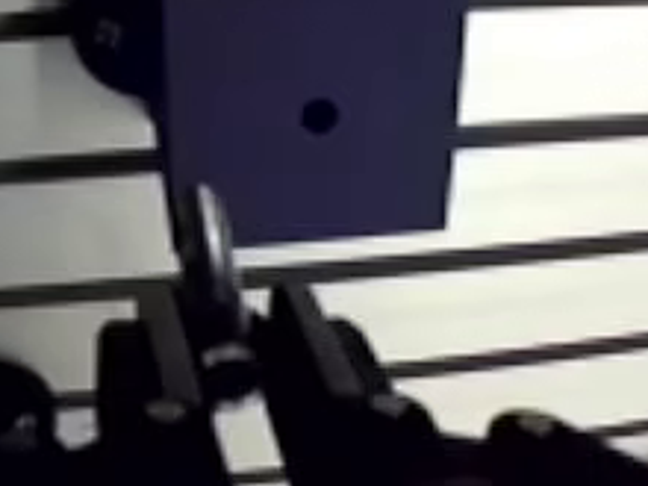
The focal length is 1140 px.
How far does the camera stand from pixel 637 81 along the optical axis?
379 mm

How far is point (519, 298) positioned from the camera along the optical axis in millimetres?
424

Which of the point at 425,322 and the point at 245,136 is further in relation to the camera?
the point at 425,322

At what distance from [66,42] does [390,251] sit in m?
0.137

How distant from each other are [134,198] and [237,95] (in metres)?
0.104

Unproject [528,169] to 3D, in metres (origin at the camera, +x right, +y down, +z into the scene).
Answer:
(0.072, -0.025, 0.391)

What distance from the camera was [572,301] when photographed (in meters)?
0.431

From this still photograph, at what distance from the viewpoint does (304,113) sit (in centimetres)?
28.3

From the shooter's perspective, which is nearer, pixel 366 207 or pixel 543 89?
pixel 366 207

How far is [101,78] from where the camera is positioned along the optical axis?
12.78 inches

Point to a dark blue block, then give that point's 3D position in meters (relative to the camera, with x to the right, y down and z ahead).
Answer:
(301, 54), at (-0.005, -0.045, 0.268)

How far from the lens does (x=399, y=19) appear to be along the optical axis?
0.269 m

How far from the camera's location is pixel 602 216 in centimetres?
41.0

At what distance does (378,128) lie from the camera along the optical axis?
0.934 feet

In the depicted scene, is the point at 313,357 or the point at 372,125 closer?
the point at 313,357

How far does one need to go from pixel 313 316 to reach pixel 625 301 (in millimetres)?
296

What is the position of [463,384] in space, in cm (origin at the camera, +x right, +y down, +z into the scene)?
(5.7, 5.5, 44.6)

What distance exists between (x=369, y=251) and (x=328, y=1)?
14.8 cm
